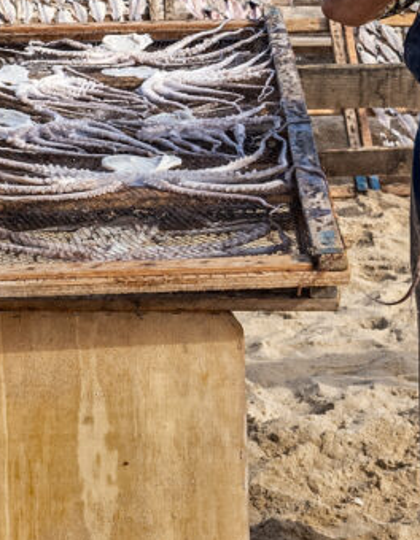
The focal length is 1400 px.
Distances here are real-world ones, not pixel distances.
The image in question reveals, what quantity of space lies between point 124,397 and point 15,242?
0.30 m

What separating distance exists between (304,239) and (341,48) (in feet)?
15.3

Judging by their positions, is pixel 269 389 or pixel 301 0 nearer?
pixel 269 389

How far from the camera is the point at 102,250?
213 cm

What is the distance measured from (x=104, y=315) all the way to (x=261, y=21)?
1910mm

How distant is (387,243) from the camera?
5.95m

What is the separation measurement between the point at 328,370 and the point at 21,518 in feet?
8.40

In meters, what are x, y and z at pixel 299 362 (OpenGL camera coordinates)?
(0.30, -0.31, -4.69)

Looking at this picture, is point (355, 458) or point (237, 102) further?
point (355, 458)

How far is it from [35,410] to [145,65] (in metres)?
1.49

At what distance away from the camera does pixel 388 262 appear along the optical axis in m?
5.69

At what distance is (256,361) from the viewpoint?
4673 millimetres

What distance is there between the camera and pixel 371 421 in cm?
418

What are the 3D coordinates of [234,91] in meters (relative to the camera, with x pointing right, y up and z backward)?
(0.05, 0.40, -3.13)

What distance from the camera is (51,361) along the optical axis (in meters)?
2.11

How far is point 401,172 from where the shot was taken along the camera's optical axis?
4040 millimetres

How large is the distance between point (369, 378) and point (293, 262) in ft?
8.42

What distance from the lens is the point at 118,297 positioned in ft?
6.82

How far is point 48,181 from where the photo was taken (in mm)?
2474

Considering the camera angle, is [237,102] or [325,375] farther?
[325,375]

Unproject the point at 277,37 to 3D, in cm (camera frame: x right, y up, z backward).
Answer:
(17, 60, -358)

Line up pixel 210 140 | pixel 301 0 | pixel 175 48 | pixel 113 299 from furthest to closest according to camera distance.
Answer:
pixel 301 0
pixel 175 48
pixel 210 140
pixel 113 299

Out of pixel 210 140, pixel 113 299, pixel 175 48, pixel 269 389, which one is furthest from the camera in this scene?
pixel 269 389
